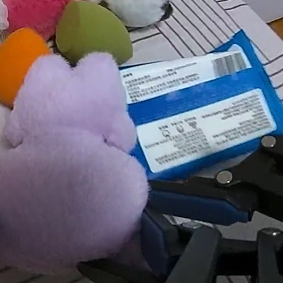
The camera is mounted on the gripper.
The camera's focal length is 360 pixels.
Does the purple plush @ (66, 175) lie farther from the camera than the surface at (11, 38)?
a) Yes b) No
b) No
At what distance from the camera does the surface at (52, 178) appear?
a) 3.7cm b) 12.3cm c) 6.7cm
b) 12.3cm
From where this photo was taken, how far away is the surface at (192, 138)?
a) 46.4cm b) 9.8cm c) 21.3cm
c) 21.3cm
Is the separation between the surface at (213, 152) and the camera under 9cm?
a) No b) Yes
a) No
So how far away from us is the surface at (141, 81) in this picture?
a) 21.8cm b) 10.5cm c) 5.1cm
a) 21.8cm
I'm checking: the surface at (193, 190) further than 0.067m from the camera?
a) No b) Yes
b) Yes
